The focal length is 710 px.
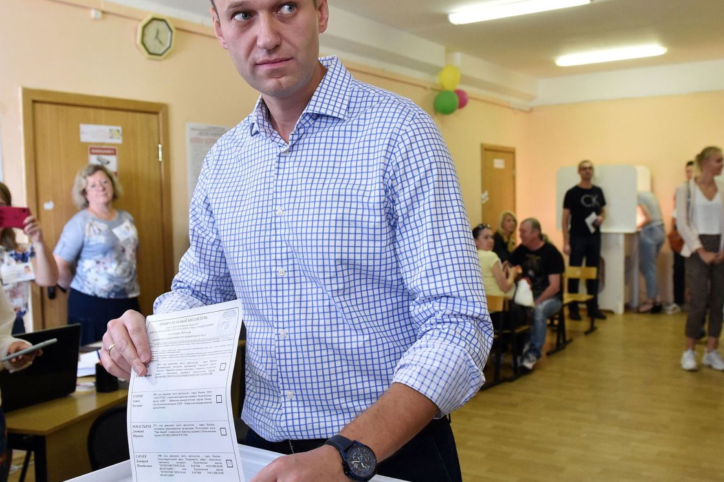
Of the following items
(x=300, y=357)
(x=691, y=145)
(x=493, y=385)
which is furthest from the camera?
(x=691, y=145)

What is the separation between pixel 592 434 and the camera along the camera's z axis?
4450 mm

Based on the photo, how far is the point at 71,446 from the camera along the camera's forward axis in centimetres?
256

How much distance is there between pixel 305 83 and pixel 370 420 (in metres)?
0.54

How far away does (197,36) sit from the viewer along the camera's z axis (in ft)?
17.1

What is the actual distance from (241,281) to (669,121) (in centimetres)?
966

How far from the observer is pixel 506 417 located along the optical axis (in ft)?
15.7

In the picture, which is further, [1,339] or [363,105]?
[1,339]

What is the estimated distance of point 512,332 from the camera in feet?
18.8

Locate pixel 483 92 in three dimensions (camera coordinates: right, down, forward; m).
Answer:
(1.62, -1.98, 9.60)

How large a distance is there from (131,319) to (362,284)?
0.35 meters

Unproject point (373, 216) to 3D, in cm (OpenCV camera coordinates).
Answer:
(2, -4, 108)

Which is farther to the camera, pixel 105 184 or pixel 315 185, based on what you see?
pixel 105 184

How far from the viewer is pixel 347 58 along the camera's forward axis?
6890mm

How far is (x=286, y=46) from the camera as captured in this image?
108 centimetres

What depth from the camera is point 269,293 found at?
1159mm

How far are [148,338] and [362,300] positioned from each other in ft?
1.08

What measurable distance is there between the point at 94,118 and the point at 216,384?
4022mm

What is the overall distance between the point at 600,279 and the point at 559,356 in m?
2.74

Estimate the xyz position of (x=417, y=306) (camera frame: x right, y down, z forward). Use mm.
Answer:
(82, 98, 1050)

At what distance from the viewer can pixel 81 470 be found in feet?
8.63

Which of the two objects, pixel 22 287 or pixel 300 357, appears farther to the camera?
pixel 22 287

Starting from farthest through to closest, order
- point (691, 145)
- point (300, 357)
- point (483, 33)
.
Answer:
point (691, 145) → point (483, 33) → point (300, 357)
